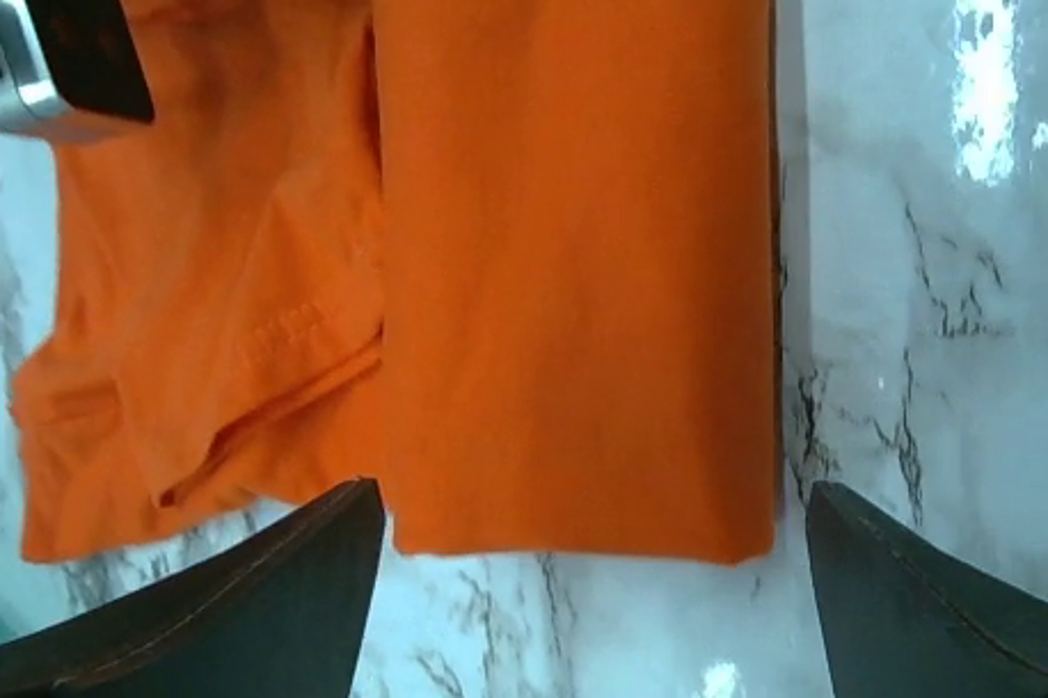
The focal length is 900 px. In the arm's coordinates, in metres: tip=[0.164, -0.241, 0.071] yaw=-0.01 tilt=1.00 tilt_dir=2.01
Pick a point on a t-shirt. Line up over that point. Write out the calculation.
T-shirt: pixel (559, 175)
Spot straight below the gripper: (669, 489)
Error right in the picture ≈ -0.024 m
Error up in the picture ≈ 0.062 m
Picture right, in the arm's axes = (cos(yaw), sin(yaw)) = (cos(-0.01), sin(-0.01)) = (1.000, -0.010)
Picture up, in the arm's axes = (-sin(yaw), cos(yaw)) = (0.010, 1.000)
Move = error right × picture right + error up × picture up = -0.024 × (1.000, -0.010) + 0.062 × (0.010, 1.000) = (-0.023, 0.062) m
Target = tip + move = (0.164, -0.241) + (-0.023, 0.062) = (0.141, -0.179) m
Distance to move = √((-0.023)² + 0.062²) = 0.066 m
Lined up already (within 0.02 m)? 0.066 ≥ 0.02, so no
